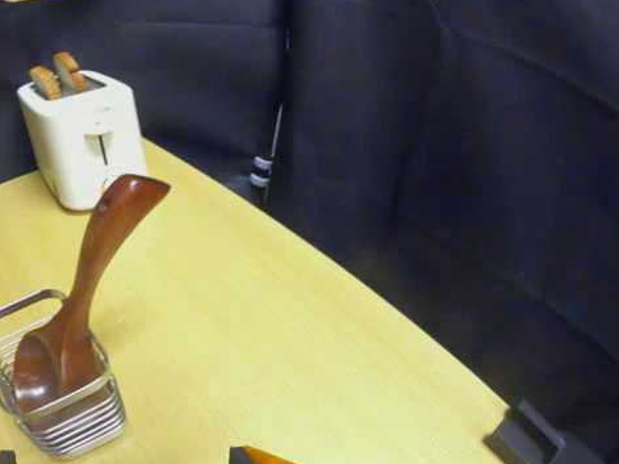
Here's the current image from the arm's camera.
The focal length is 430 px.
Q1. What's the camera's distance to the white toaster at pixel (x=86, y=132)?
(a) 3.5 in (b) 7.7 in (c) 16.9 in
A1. (c) 16.9 in

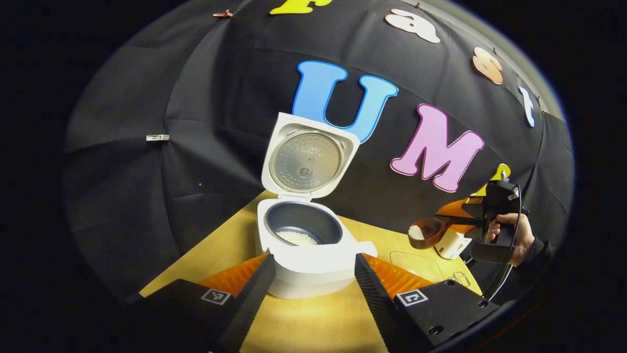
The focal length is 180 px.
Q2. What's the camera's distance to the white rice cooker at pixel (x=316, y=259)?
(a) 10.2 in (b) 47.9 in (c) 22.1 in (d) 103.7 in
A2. (a) 10.2 in

